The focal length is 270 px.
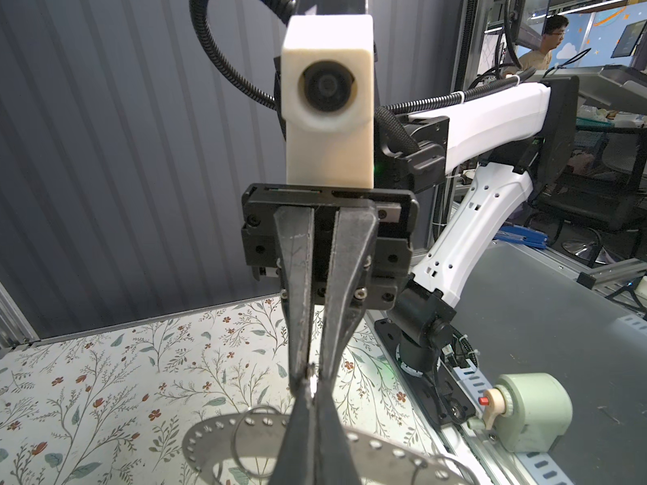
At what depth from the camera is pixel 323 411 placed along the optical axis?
0.255 feet

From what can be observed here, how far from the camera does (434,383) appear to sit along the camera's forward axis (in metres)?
0.413

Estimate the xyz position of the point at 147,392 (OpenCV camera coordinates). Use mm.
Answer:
(-292, 232, 438)

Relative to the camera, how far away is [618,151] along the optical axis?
1630mm

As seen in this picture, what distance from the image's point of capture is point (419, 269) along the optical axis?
15.92 inches

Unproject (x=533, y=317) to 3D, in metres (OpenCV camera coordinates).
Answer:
(0.418, 0.139, 0.562)

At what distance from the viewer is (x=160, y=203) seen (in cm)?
54.1

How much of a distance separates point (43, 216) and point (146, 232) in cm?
17.4

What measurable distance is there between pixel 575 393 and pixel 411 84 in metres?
0.584

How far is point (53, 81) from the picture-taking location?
0.420 meters

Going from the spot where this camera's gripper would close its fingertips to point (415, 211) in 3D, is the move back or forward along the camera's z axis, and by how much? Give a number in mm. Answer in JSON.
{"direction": "forward", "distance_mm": 60}

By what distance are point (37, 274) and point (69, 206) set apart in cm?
16.7

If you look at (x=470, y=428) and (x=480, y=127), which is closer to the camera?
(x=480, y=127)

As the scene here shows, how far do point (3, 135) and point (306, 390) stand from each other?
26.19 inches

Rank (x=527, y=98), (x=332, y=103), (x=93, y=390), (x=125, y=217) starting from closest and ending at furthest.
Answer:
(x=332, y=103)
(x=527, y=98)
(x=93, y=390)
(x=125, y=217)

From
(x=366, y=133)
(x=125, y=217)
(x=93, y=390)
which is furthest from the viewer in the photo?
(x=125, y=217)

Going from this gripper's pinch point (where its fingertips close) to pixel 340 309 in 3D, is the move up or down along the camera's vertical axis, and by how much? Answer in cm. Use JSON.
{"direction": "up", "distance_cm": 2.6}

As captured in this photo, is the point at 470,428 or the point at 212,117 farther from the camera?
the point at 212,117

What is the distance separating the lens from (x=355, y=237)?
5.15 inches

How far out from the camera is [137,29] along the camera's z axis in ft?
1.387

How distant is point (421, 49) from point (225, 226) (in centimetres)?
53.3

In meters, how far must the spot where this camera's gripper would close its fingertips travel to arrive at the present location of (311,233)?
0.069

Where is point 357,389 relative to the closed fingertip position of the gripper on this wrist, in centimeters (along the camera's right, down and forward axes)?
(5.8, 16.8, 34.2)

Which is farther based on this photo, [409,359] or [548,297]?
[548,297]

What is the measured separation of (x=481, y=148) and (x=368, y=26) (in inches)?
10.33

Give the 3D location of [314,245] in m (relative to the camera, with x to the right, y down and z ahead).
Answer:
(-0.005, 0.001, 0.155)

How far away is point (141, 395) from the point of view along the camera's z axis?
432 mm
